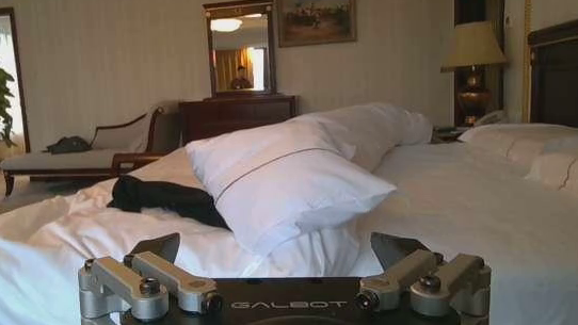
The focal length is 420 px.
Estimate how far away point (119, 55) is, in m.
4.479
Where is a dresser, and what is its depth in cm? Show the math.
Position in the image: (210, 117)
Endpoints: (182, 123), (295, 100)
Size in the image = sqrt((295 - 182)^2 + (123 - 100)^2) = 115 px
True size ≈ 109.4 cm
Distance = focal length * true size / size in the image = 420 * 109.4 / 115 = 399.5 cm
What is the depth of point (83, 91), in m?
4.602
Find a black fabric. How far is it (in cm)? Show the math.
Position in the image: (75, 144)
Endpoints: (47, 146), (87, 143)
Size in the image = sqrt((87 - 47)^2 + (146 - 143)^2) = 40 px
True size ≈ 42.1 cm
Distance = focal length * true size / size in the image = 420 * 42.1 / 40 = 442.1 cm
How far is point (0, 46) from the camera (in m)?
4.941
